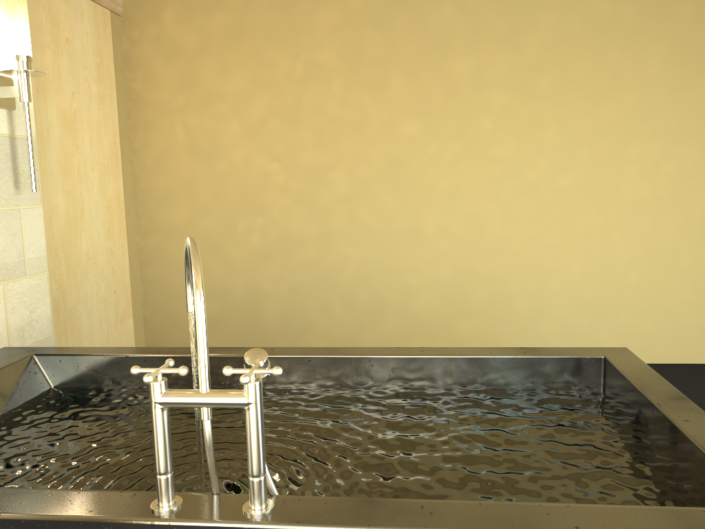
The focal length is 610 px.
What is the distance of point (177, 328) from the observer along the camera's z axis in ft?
14.9

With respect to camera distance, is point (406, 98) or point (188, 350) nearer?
point (188, 350)

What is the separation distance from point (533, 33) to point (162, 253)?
3.00m

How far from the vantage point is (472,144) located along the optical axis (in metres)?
4.15

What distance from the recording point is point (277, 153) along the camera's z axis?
431cm

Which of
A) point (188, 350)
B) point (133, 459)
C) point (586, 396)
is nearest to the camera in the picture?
point (133, 459)

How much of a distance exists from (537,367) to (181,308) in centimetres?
322

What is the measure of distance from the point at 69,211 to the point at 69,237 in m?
0.16

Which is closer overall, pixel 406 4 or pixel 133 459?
pixel 133 459

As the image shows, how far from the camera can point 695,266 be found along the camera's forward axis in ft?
13.4

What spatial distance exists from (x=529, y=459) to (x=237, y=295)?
3284 mm

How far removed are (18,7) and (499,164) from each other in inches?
115

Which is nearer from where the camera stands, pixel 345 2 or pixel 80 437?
pixel 80 437

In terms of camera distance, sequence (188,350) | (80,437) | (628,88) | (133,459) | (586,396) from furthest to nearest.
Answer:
(628,88) → (188,350) → (586,396) → (80,437) → (133,459)

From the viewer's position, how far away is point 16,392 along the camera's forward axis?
6.32 feet

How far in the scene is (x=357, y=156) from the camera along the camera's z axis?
4.25m

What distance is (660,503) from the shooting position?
123 cm

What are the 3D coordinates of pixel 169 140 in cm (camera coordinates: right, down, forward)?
(-132, -82, 439)

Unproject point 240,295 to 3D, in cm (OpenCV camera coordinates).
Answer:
(-82, 29, 446)

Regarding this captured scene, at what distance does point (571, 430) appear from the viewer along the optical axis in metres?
1.59

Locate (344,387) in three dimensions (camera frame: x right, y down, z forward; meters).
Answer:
(-0.03, 0.43, 1.96)

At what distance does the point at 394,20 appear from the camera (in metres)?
4.11

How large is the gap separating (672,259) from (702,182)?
1.76 feet
